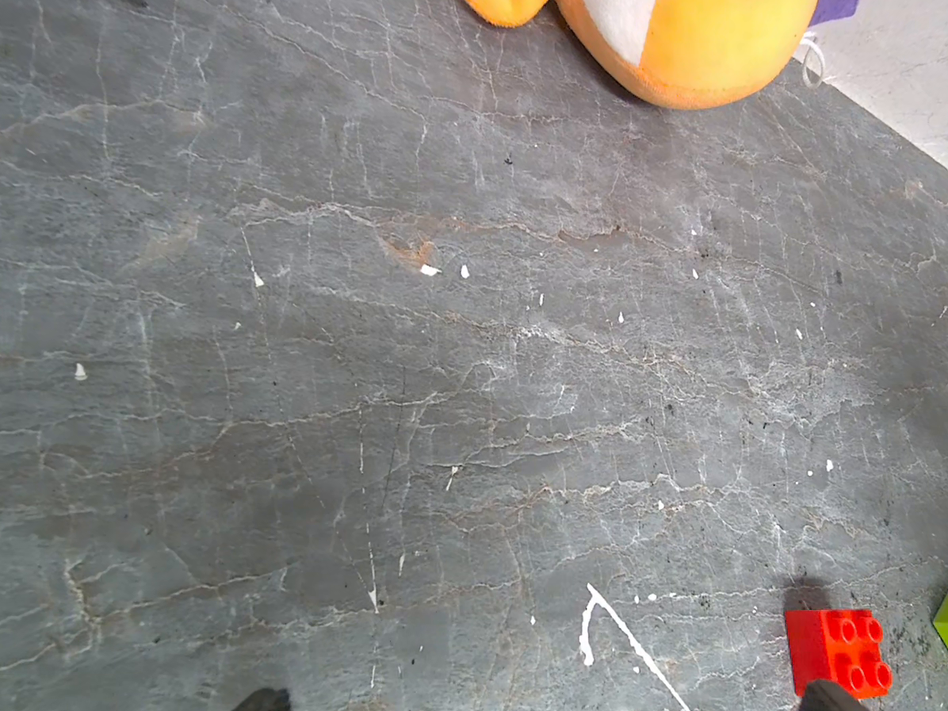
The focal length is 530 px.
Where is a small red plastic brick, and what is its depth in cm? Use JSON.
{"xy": [835, 638], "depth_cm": 21.7}
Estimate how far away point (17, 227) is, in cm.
14.9
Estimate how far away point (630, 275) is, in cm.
24.9
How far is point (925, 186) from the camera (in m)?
0.417
